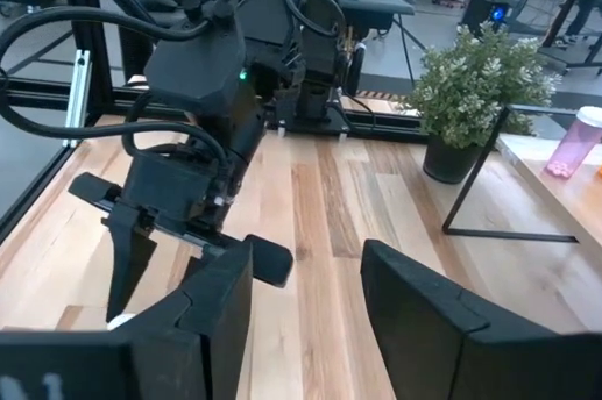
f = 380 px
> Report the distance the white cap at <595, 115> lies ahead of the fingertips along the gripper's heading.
I'd say 22.4 cm.
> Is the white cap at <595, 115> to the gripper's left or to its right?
Right for the white cap at <595, 115>.
